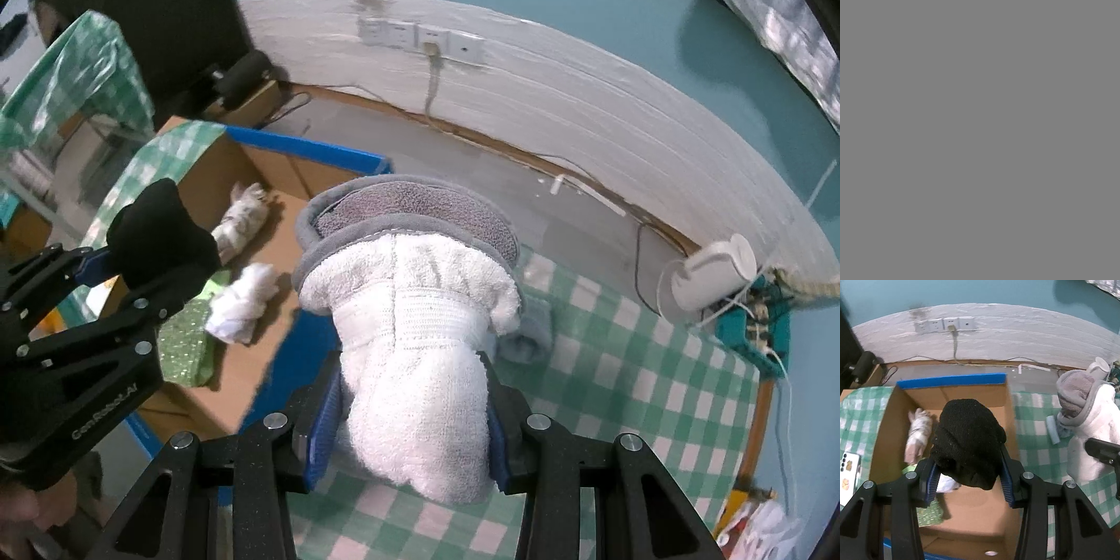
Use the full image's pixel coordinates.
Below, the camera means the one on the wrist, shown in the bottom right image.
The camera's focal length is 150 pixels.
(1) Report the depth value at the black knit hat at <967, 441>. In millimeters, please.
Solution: 83mm.
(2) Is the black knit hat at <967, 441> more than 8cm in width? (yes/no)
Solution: No.
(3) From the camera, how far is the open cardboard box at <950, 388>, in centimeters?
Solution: 28.5cm.
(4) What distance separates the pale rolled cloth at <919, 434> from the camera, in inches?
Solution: 11.0in.
